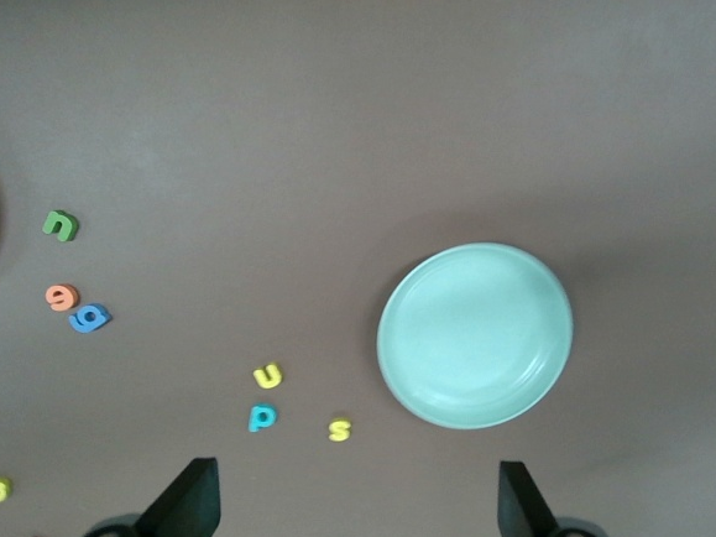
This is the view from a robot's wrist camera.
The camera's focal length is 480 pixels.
Query: With 0.5 m more along my pointing direction, would I still be short of the blue plate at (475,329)? Reply YES or NO.
Result: NO.
Query: In which direction and by how much should the end effector translate sideways to align with the blue plate (m)?
Result: right: 0.098
